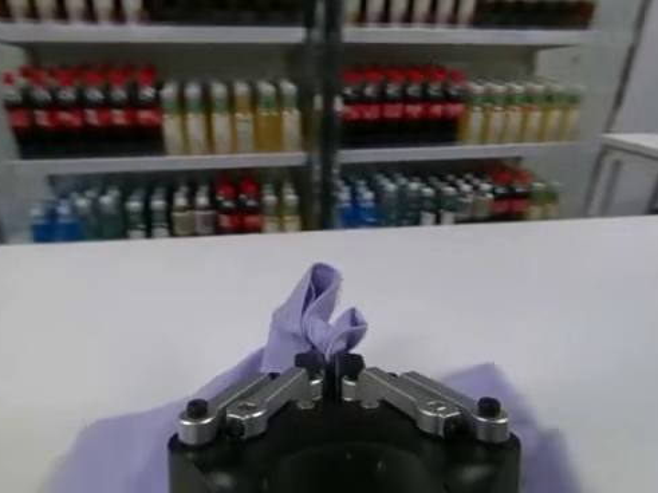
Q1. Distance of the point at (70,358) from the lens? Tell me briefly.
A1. 1.3 ft.

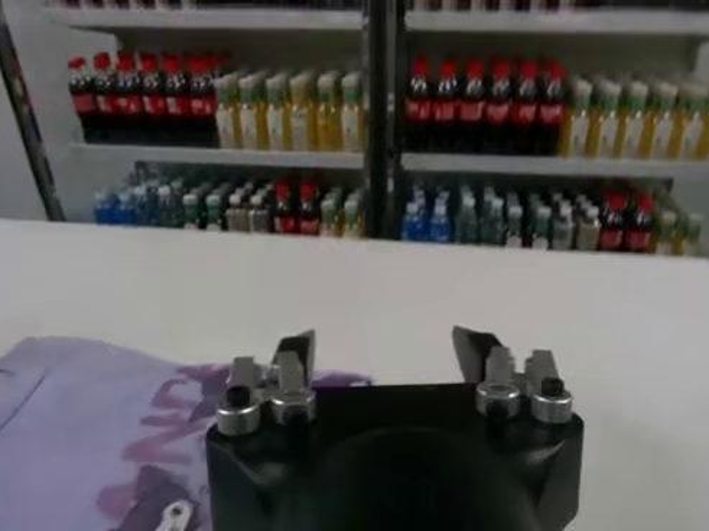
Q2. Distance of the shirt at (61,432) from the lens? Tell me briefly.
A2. 1.1 ft.

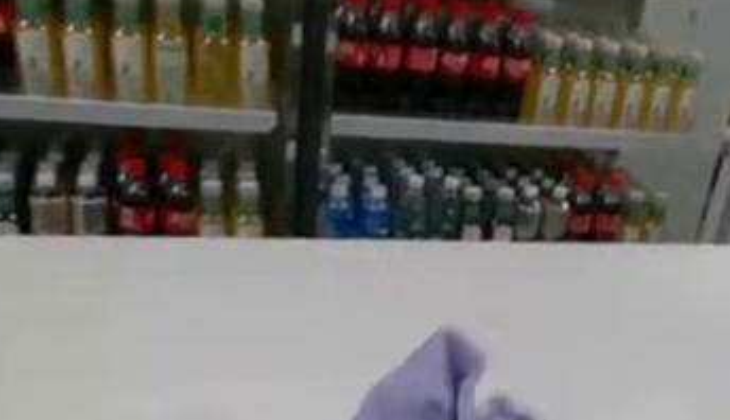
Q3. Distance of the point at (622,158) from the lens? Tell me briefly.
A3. 6.3 ft.

